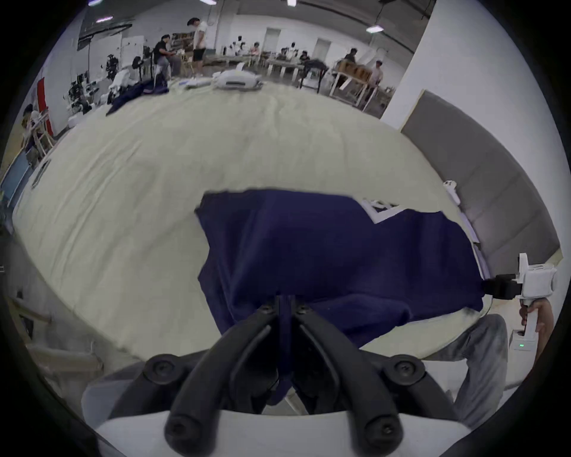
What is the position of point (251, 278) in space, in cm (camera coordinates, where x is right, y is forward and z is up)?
(-2.9, 13.5, -4.1)

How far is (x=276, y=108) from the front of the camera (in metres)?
0.423

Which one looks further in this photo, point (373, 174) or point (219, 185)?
point (373, 174)

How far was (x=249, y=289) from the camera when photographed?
0.133 metres

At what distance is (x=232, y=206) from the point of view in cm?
16.9

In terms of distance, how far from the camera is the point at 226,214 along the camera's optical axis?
0.164 meters

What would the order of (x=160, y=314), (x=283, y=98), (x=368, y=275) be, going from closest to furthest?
1. (x=160, y=314)
2. (x=368, y=275)
3. (x=283, y=98)

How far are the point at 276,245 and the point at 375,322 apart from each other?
12.4 cm

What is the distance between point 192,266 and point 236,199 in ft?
0.276

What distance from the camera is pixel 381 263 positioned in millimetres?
169

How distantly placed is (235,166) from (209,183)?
0.053m

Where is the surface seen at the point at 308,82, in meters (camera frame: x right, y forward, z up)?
(0.382, 2.123, 2.471)

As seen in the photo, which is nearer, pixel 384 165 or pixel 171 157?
pixel 171 157

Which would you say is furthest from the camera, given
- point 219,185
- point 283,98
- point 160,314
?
point 283,98

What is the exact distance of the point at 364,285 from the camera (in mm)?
155

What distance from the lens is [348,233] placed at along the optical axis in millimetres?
168

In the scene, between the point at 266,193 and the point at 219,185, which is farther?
the point at 219,185

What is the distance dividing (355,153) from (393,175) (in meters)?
0.116

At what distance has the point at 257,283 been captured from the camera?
0.135 m

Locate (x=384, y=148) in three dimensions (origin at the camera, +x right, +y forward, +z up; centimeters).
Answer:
(33.3, 46.5, 27.2)

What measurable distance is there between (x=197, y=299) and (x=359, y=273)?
162mm

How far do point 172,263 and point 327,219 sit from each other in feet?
0.549

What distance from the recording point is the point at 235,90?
1.597ft
